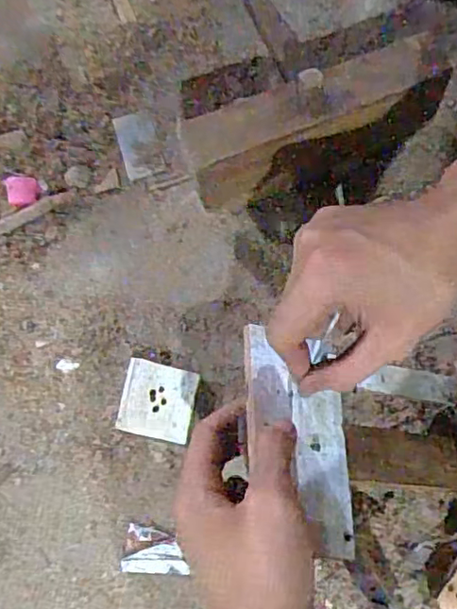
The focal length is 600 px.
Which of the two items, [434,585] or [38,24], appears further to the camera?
[38,24]

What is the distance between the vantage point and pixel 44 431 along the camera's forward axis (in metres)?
0.433

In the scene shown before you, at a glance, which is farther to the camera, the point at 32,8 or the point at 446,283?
the point at 32,8

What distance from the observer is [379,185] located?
460 mm

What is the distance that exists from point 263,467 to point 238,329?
171mm

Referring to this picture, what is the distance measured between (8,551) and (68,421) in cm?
9.5

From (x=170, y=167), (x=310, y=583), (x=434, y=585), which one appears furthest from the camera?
(x=170, y=167)

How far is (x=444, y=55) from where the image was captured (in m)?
0.477

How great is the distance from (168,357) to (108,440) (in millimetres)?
73

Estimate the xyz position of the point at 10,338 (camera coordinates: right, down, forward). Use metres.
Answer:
(-0.160, 0.025, 0.449)

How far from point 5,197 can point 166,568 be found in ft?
0.998

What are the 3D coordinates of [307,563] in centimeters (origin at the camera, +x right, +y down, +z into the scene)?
(3.5, 11.5, 26.0)

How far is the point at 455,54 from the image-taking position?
1.557ft

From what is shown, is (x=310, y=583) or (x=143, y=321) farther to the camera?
(x=143, y=321)

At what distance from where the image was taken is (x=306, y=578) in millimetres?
257

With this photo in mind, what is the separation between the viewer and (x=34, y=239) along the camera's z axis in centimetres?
47.4

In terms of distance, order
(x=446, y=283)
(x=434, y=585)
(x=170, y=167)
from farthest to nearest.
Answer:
(x=170, y=167), (x=434, y=585), (x=446, y=283)

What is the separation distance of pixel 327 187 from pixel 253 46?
5.32 inches

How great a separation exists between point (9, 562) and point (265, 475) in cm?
23.3

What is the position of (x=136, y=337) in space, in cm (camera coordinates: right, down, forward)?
(-6.8, 2.5, 44.8)

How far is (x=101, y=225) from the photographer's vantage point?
0.476 m

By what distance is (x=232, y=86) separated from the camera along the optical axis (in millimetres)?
492

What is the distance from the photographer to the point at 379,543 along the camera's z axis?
40.6 cm
